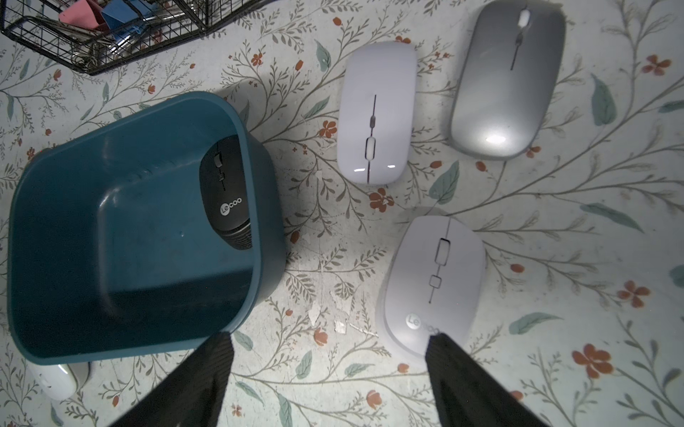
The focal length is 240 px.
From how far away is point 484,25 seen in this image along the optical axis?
17.1cm

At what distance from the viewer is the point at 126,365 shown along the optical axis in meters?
0.25

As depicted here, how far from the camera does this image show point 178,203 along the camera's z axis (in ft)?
0.81

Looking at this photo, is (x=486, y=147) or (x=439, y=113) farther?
(x=439, y=113)

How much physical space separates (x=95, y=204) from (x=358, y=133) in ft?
0.96

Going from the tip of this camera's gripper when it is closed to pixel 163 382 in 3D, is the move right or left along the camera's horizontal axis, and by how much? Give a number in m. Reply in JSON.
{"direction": "left", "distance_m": 0.049}

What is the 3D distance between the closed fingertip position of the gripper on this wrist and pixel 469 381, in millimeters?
47

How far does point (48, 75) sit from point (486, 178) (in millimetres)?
554

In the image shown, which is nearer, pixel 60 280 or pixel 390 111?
pixel 390 111

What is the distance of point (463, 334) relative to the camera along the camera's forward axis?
15.0 cm

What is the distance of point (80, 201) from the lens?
24.8 cm

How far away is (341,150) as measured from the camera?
0.19 m

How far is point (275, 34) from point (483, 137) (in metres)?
0.22

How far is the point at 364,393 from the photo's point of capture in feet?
0.62

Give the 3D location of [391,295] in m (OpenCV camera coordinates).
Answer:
(0.040, 0.055, 0.163)

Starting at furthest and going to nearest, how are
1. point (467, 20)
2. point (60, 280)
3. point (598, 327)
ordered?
point (60, 280)
point (467, 20)
point (598, 327)

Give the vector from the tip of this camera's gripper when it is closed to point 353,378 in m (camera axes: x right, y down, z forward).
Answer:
(0.016, 0.075, 0.095)

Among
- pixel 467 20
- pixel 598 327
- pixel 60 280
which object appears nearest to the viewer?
pixel 598 327

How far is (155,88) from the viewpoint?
27.9 cm

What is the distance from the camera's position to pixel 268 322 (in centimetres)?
21.3

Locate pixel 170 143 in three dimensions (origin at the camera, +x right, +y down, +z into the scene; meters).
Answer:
(-0.147, -0.056, 0.218)

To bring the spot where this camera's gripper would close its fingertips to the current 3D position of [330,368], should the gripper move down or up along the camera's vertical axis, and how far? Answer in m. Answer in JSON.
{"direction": "down", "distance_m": 0.071}

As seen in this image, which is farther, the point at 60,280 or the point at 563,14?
the point at 60,280

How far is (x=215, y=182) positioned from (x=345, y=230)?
0.12m

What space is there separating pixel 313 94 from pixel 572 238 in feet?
0.74

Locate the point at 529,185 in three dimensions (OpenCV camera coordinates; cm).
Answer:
(14.2, -1.6, 17.2)

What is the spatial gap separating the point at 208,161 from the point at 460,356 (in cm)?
21.1
